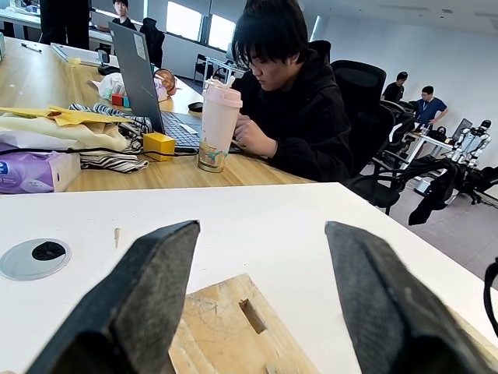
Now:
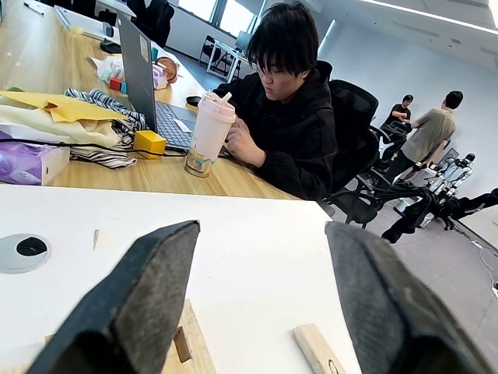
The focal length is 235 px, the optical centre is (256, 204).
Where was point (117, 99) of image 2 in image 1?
[121, 111]
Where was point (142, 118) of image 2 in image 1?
[148, 121]
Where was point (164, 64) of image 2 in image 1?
[162, 76]
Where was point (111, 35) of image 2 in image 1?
[108, 61]
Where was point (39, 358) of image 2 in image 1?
on the gripper
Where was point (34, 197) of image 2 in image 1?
[46, 203]
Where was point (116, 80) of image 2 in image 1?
[118, 96]
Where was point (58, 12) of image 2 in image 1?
[55, 48]
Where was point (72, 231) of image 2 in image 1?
[91, 232]
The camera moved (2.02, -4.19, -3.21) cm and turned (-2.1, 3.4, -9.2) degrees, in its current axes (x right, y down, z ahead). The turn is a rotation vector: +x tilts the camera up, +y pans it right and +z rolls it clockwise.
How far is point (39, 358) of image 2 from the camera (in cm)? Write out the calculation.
In image 1: it moves with the camera, so can't triangulate
Depth ≈ 4.4 cm
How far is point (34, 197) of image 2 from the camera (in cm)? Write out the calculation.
In image 1: (46, 203)
Lens distortion: small
With the camera's turn undone = (46, 203) rotated by (2.1, -3.4, 9.2) degrees = (23, 157)
Shift in y = 157 − 197 = -40 px
Pixels from centre = 157 − 204 = -47 px
Depth = (focal length × move down − pixels from centre × move ahead) / shift = (235 × (-4.19) − (-47) × (-3.21)) / (-40) = (-984.65 − 150.87) / (-40) = -1135.52 / (-40) = 28.4 cm
